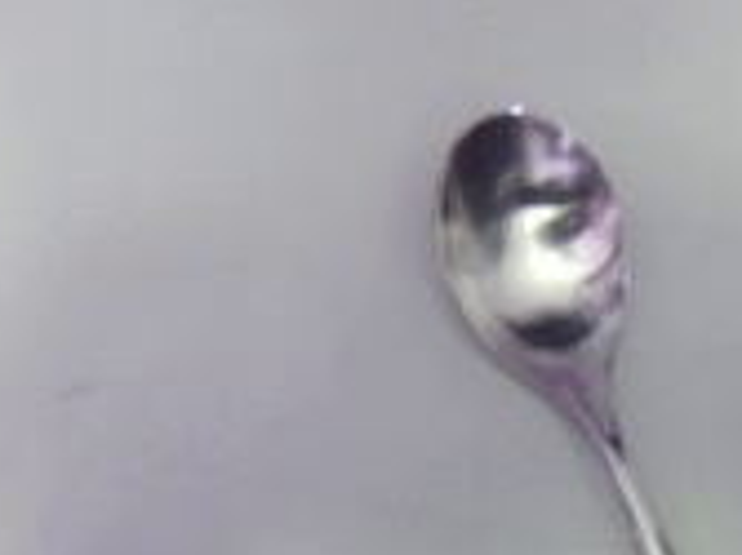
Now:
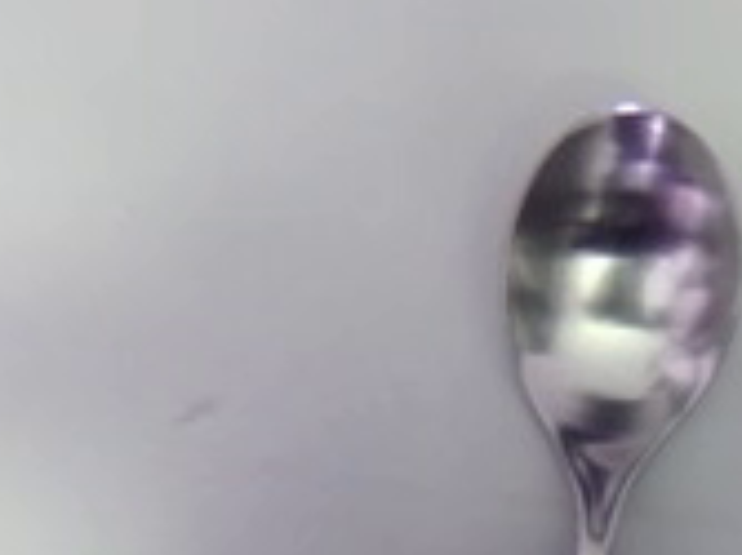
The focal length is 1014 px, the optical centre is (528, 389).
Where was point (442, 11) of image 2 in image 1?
[329, 88]
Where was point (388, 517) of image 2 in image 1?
[227, 507]
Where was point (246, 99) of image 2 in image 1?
[155, 145]
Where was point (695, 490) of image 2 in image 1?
[488, 513]
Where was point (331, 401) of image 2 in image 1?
[191, 406]
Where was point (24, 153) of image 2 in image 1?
out of view
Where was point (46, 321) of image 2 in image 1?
out of view
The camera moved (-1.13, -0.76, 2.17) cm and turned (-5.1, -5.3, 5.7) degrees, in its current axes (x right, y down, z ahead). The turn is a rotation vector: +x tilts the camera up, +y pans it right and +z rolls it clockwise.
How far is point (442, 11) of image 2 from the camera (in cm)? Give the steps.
Same point in image 1: (329, 88)
Lens distortion: too large to triangulate
Estimated depth ≈ 13.5 cm
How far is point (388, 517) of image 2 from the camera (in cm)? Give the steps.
Same point in image 1: (227, 507)
Lens distortion: too large to triangulate
Estimated depth ≈ 11.9 cm
